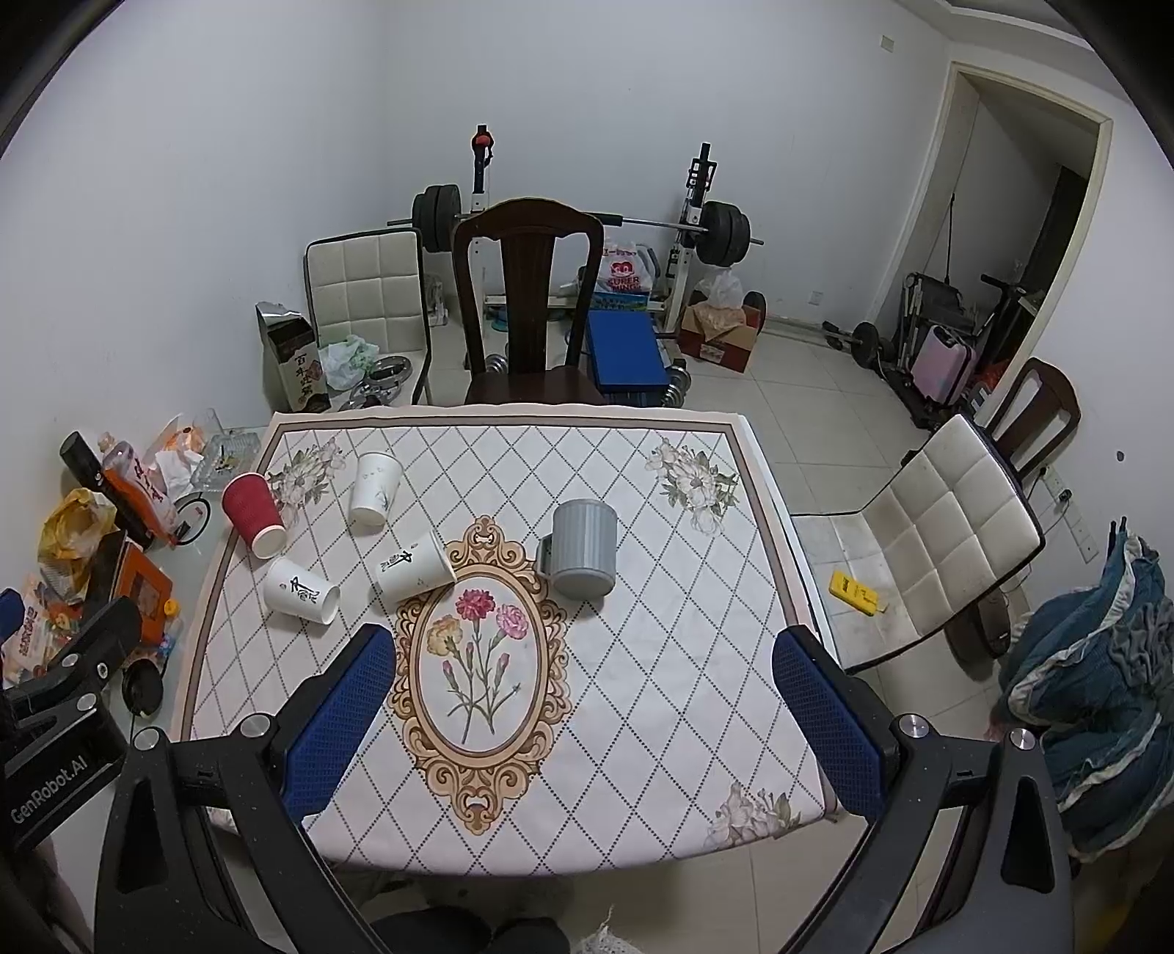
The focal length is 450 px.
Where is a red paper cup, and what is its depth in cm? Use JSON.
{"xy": [246, 501], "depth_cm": 50.2}
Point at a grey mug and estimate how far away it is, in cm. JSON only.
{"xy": [577, 558], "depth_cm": 50.5}
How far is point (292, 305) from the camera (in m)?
1.072
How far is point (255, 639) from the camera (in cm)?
45.5
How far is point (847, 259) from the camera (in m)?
2.101
